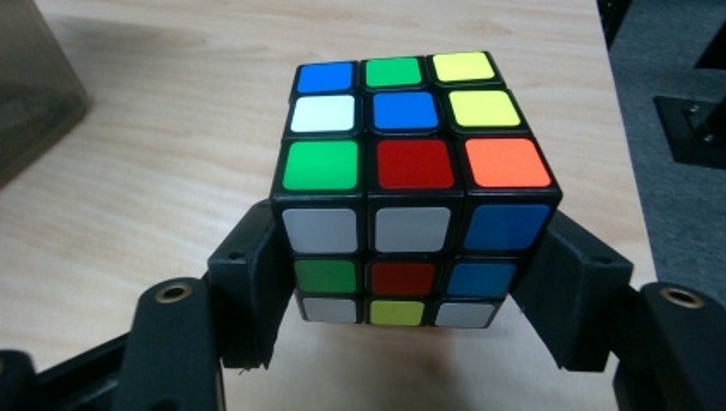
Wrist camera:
the cube at <411, 172> z distance from camera:
7 centimetres
the cube at <411, 172> width (real):
5 centimetres
